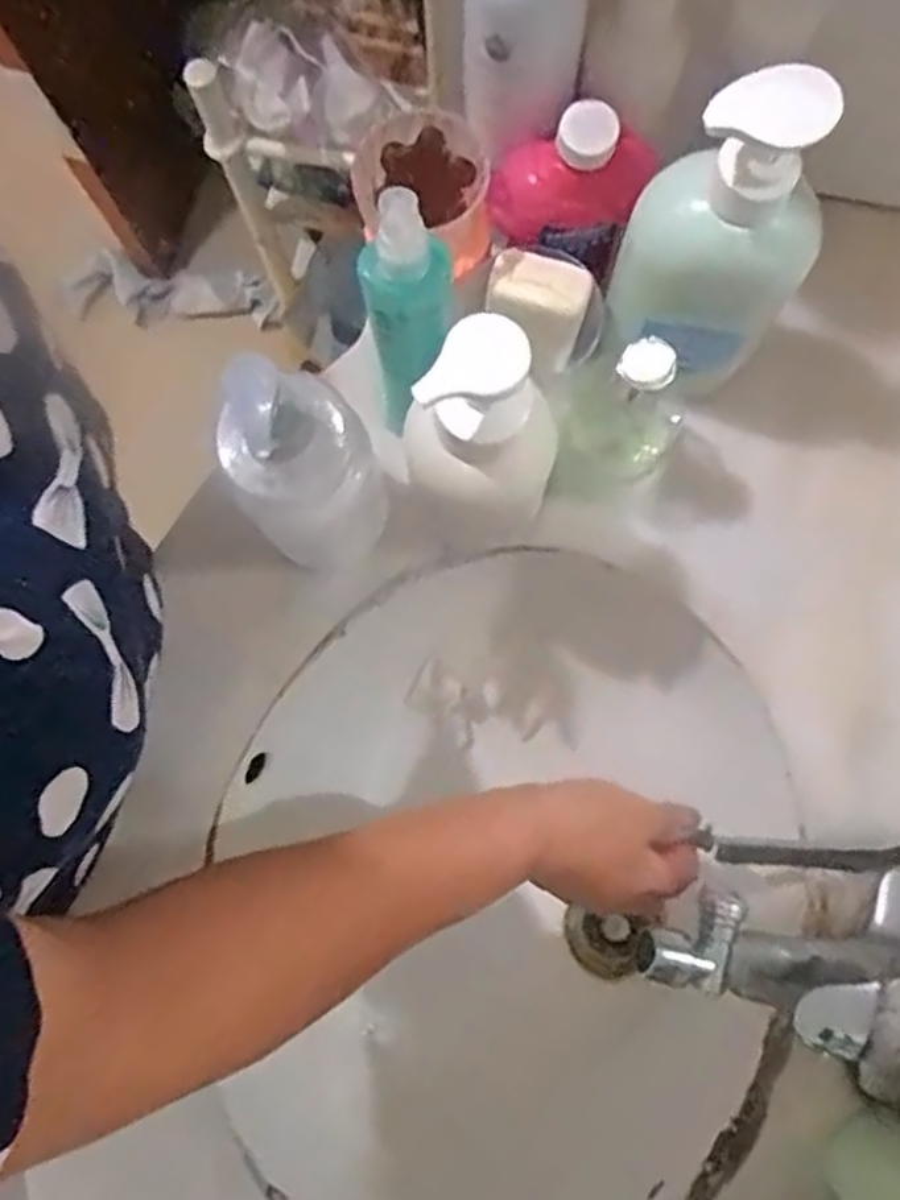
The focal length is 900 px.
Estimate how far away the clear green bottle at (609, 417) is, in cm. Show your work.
Opposite edges: (628, 344), (628, 483)
Actual size ≈ 7.6 cm
Size in the image = 483 - 344 = 139 px
Depth = focal length · actual size / size in the image = 900 · 7.6 / 139 = 49.2 cm
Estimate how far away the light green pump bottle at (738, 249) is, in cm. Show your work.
Opposite edges: (808, 66), (616, 353)
Actual size ≈ 17.0 cm
Size in the image = √((808 - 616)² + (353 - 66)²) = 345 px
Depth = focal length · actual size / size in the image = 900 · 17.0 / 345 = 44.3 cm
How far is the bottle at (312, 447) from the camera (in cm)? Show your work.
Opposite edges: (252, 353), (338, 566)
Actual size ≈ 11.6 cm
Size in the image = √((338 - 252)² + (566 - 353)²) = 230 px
Depth = focal length · actual size / size in the image = 900 · 11.6 / 230 = 45.4 cm
